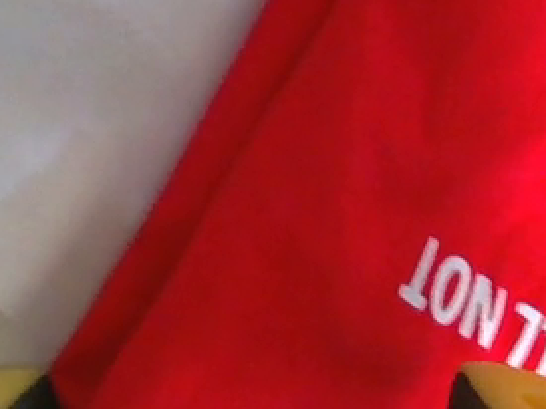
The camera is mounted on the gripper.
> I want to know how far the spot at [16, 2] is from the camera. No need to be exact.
roughly 3 inches
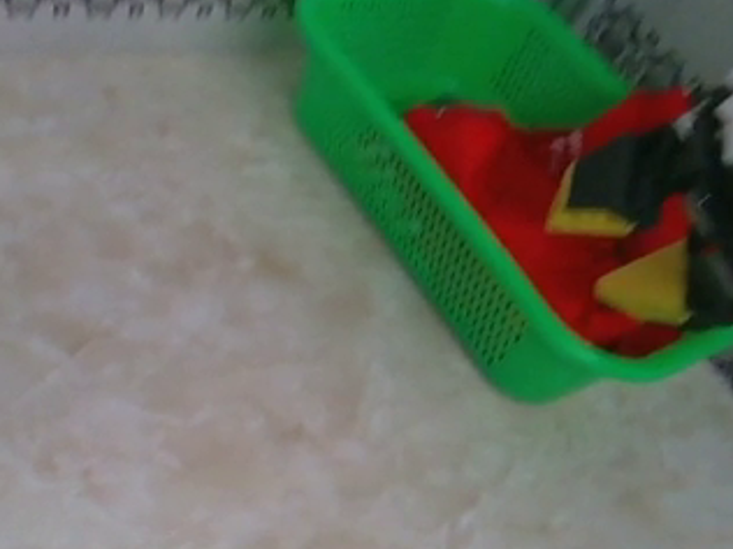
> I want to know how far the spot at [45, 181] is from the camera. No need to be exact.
roughly 23 inches
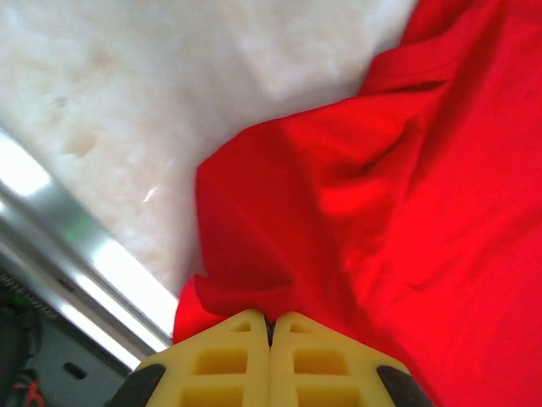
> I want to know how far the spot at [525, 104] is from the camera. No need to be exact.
roughly 11 inches
